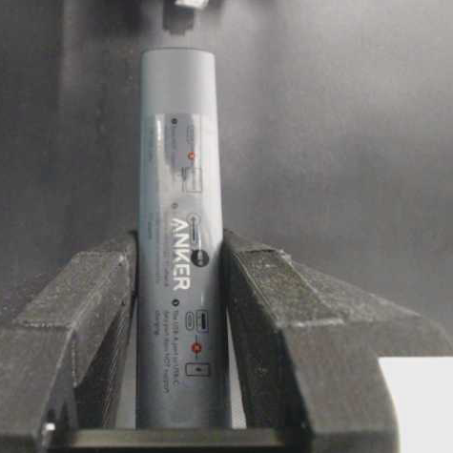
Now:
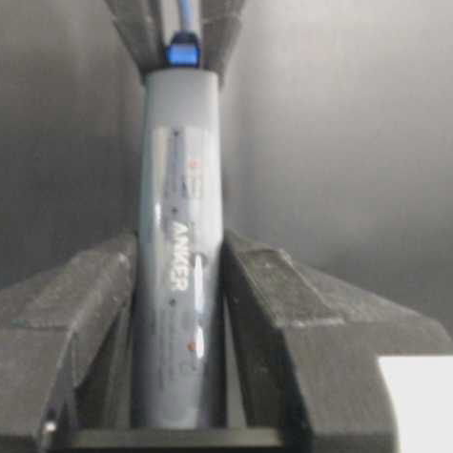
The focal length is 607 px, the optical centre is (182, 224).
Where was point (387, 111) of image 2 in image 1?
out of view
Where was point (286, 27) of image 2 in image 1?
out of view
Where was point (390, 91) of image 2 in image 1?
out of view
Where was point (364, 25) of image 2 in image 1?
out of view
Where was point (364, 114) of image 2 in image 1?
out of view
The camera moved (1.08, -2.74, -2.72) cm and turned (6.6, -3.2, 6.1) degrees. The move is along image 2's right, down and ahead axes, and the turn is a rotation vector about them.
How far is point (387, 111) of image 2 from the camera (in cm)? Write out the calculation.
In image 1: out of view, so can't triangulate
Depth by eye ≈ 26.1 cm
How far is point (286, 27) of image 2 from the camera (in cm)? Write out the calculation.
In image 1: out of view, so can't triangulate
Depth by eye ≈ 25.6 cm
